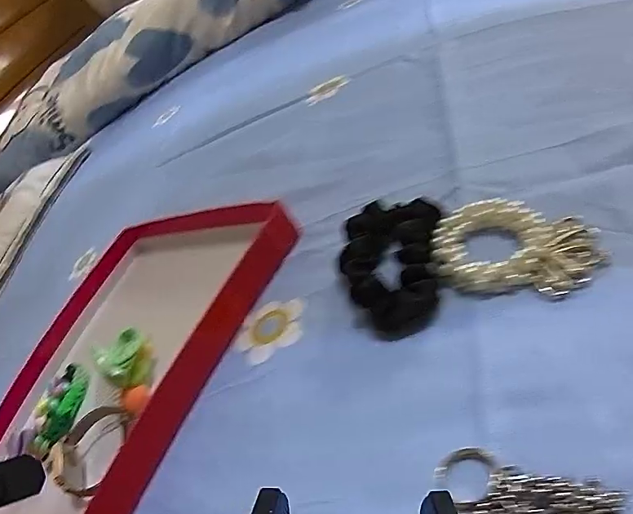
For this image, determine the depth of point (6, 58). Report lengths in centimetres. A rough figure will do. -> 124 centimetres
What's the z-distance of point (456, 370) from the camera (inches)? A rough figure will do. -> 8 inches
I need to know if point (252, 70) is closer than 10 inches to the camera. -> No
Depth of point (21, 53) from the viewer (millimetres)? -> 1291 millimetres
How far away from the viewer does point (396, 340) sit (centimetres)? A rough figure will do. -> 23 centimetres
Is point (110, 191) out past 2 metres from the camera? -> No
